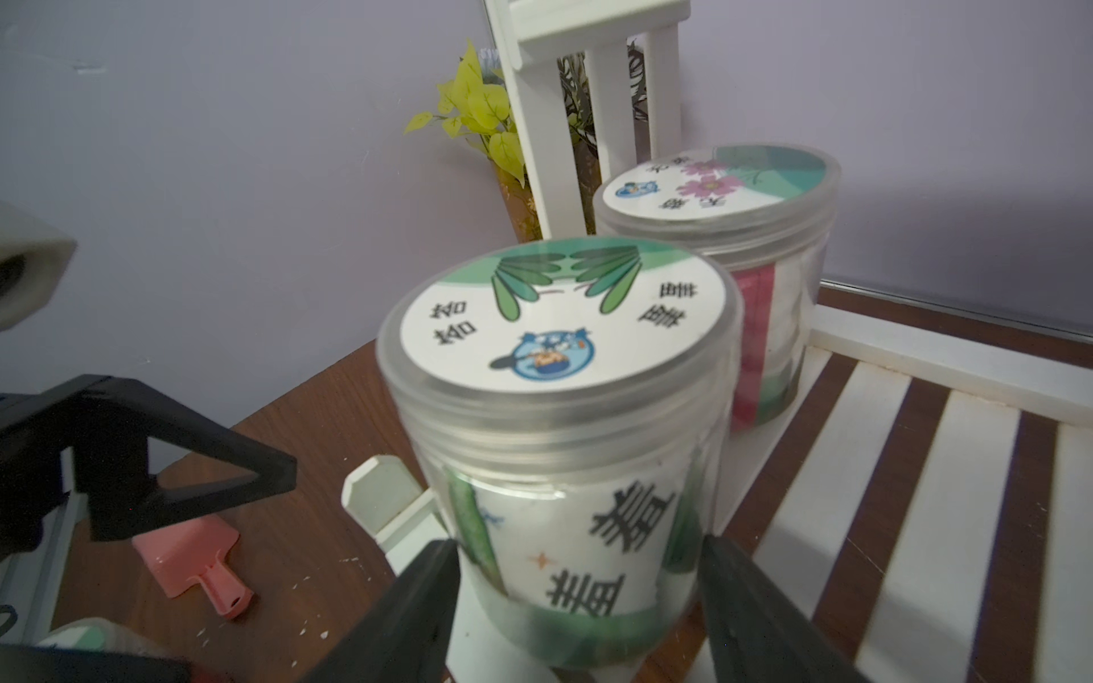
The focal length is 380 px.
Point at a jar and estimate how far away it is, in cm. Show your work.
Pixel: (559, 359)
Edges: (439, 505), (733, 388)
Size in pixels = √((733 − 439)² + (505 − 388)²) = 316 px
Actual size ≈ 7.0 cm
Depth = focal length × actual size ÷ size in pixels = 380 × 7.0 ÷ 316 = 8.4 cm
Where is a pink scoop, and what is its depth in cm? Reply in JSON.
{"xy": [184, 551], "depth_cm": 31.5}
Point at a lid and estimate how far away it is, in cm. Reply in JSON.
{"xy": [734, 197], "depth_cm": 12.7}
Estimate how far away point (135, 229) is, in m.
0.418
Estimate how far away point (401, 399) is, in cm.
7.8
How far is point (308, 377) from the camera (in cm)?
57.0
